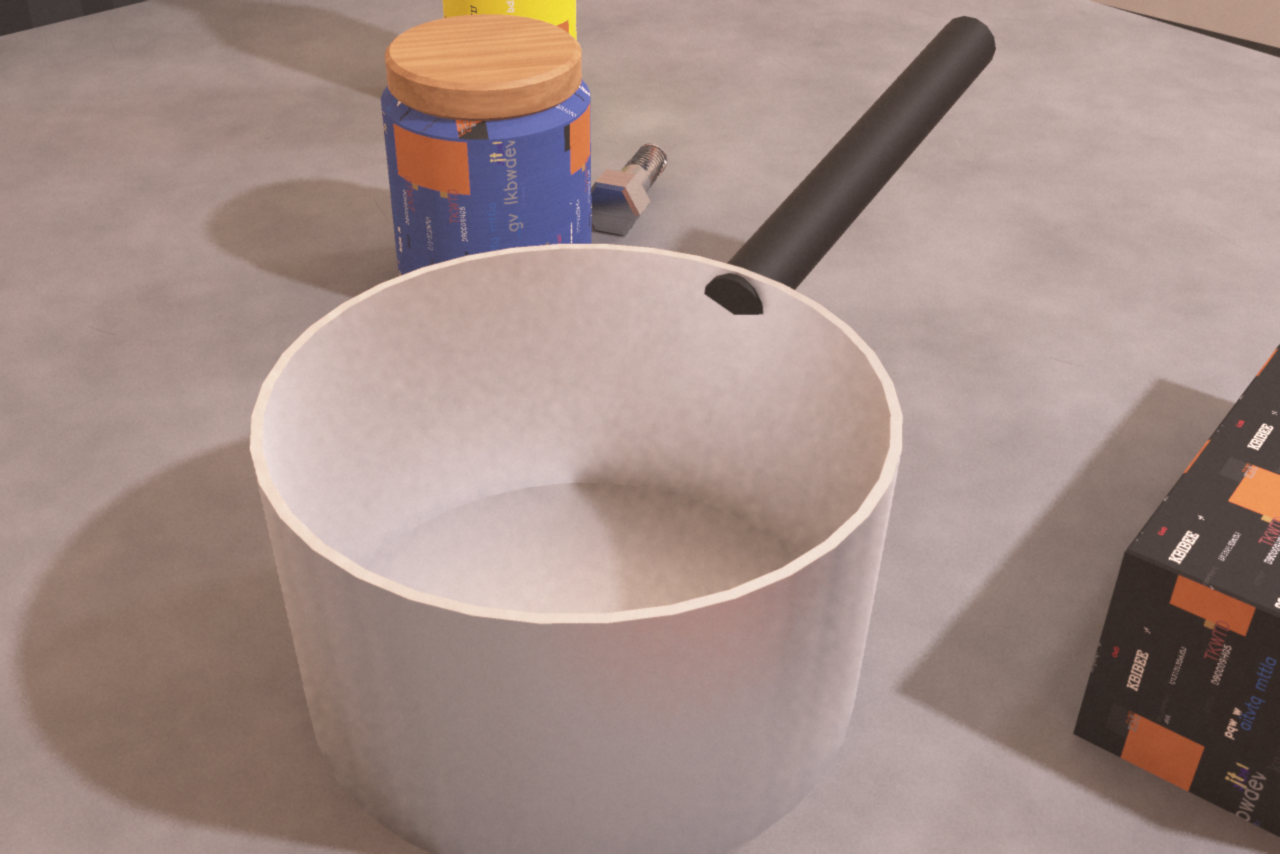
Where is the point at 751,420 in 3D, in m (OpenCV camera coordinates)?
(0.036, -0.002, 0.452)

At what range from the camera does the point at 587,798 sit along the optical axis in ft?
1.119

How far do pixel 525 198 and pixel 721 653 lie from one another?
0.893 ft

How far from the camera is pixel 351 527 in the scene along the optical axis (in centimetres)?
44.1

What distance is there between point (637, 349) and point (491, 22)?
18.8cm

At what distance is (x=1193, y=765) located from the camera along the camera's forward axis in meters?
0.383

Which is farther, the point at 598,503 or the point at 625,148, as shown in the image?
the point at 625,148

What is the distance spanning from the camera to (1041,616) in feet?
1.459

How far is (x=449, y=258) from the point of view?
0.560m

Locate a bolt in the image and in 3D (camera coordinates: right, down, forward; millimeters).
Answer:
(626, 191), at (-6, -105, 630)

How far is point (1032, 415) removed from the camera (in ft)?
1.750

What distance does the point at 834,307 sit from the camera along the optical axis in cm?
59.5

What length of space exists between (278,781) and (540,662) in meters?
0.118

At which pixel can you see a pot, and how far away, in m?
(595,501), 0.482 m

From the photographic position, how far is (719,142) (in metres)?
0.727

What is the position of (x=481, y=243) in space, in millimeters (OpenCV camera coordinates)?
(-62, -72, 553)

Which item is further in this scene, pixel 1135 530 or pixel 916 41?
pixel 916 41

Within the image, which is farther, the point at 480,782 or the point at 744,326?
the point at 744,326

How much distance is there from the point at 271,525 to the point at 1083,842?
228 mm
